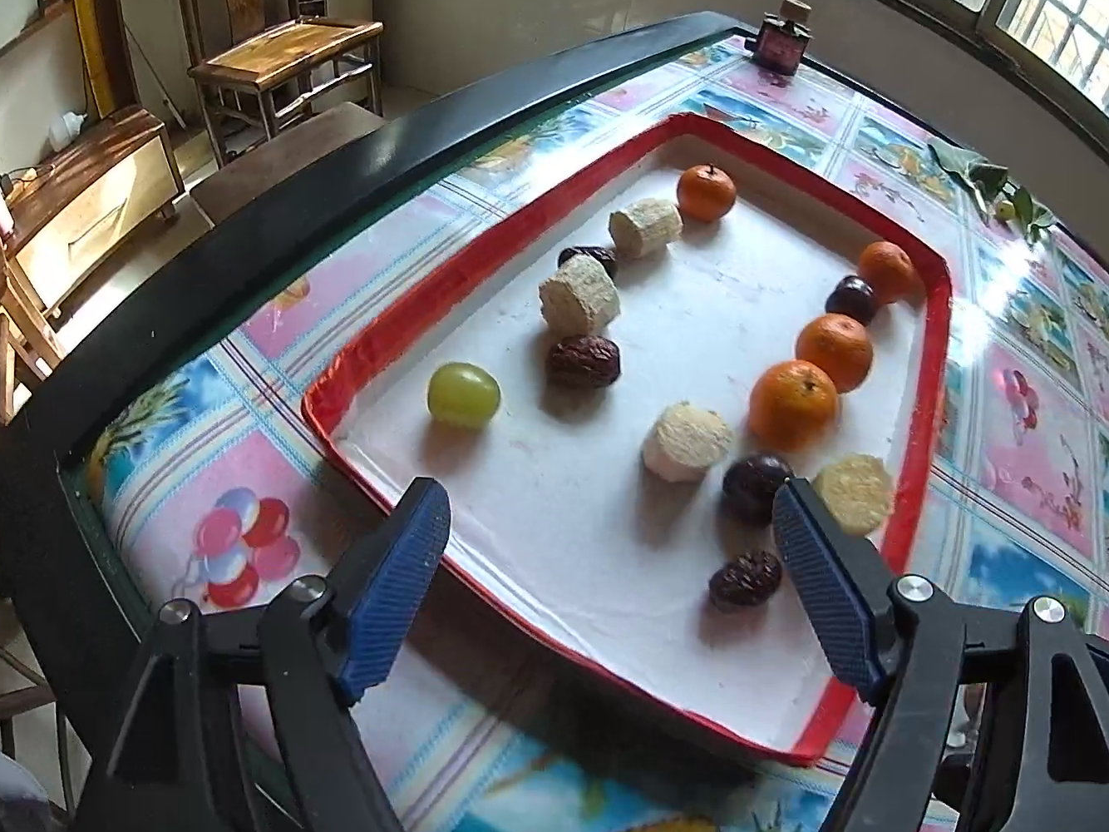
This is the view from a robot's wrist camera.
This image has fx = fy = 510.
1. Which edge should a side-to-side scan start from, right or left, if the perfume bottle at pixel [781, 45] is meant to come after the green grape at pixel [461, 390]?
left
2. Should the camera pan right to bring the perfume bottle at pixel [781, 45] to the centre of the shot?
yes
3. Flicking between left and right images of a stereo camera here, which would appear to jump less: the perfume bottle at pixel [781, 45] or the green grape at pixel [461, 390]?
the perfume bottle
